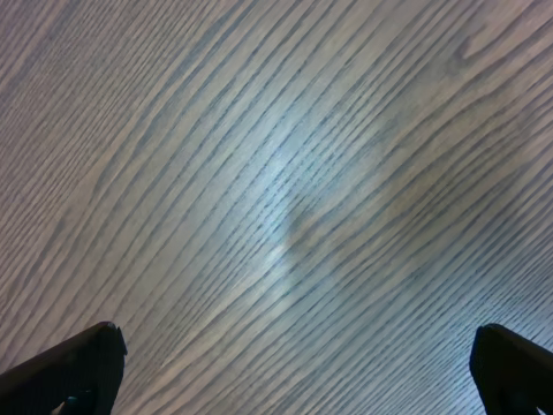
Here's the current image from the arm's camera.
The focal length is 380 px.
So how far away from us is pixel (27, 337) in this picture? Answer in a sentence.

Pixel (27, 337) sits about 27.9 cm away.

Could you estimate how far pixel (31, 323) is from the camera? Tell me briefly.

27.7 cm.

For this image, determine the depth of pixel (471, 310). Tell me briefly.

Looks like 21.2 cm.

Work out how far pixel (279, 228) is from the camera's viewpoint. Answer in a sentence.

I'd say 23.2 cm.

How far is pixel (293, 88) away from pixel (552, 262)? Tell me briefly.

About 17.9 cm.

distance from camera to pixel (552, 262)? Answer in a sentence.

I'd say 20.1 cm.

How far does pixel (328, 362) lie from the point of view of this shot? Answer in a sentence.

The depth is 23.3 cm.

